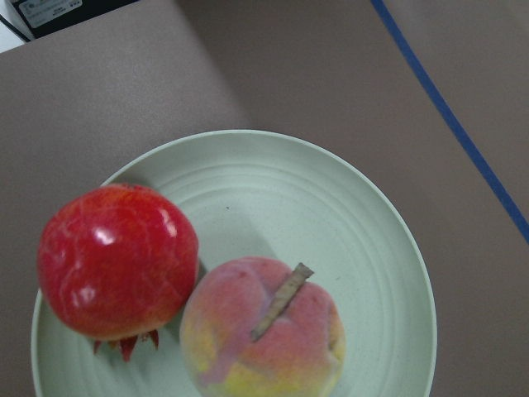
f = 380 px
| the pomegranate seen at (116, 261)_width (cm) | 7.5 |
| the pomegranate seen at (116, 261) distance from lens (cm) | 17.0 |
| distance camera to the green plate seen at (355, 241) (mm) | 256 |
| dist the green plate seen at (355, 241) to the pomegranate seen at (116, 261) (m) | 0.154 |
